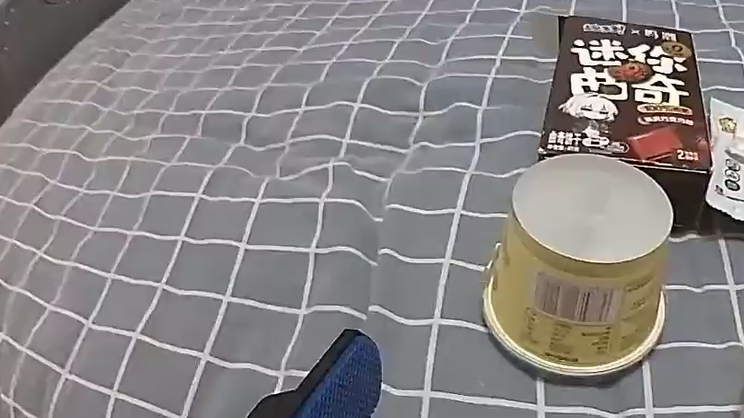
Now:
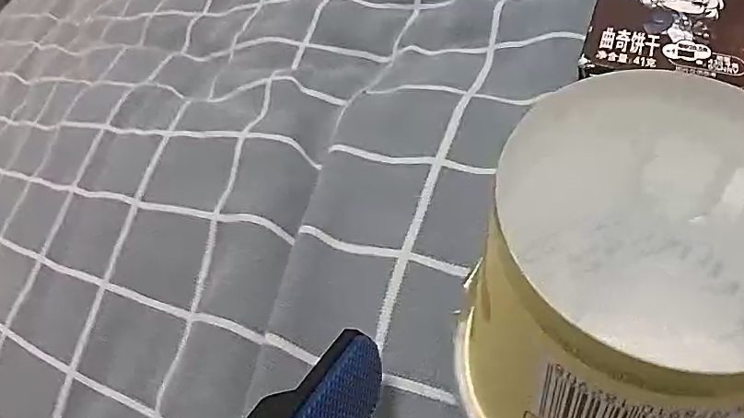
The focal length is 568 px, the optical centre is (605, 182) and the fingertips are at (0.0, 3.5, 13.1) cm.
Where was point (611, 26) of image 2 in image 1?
[554, 129]
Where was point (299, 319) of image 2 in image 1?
[389, 299]
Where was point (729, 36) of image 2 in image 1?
[620, 130]
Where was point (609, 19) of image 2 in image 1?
[552, 125]
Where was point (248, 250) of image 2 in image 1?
[341, 268]
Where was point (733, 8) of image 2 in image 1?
[623, 113]
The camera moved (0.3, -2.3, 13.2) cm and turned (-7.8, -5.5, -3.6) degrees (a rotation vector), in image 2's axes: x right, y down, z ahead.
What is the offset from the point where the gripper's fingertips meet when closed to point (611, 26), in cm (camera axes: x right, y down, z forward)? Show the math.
Same point in image 1: (554, 129)
Lens distortion: too large to triangulate
Estimated depth ≈ 15.8 cm
Right of the camera ≈ 0.2 cm
Down from the camera ≈ -4.5 cm
Offset = (right, down, depth) − fingertips = (0.2, -4.5, 15.8) − (0.0, 3.5, 13.1) = (0.2, -8.0, 2.7) cm
Between the fingers? no
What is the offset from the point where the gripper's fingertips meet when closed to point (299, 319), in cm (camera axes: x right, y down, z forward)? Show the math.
Same point in image 1: (389, 299)
Lens distortion: too large to triangulate
Estimated depth ≈ 13.6 cm
Right of the camera ≈ -8.4 cm
Down from the camera ≈ 3.8 cm
Offset = (right, down, depth) − fingertips = (-8.4, 3.8, 13.6) − (0.0, 3.5, 13.1) = (-8.4, 0.3, 0.5) cm
Between the fingers? no
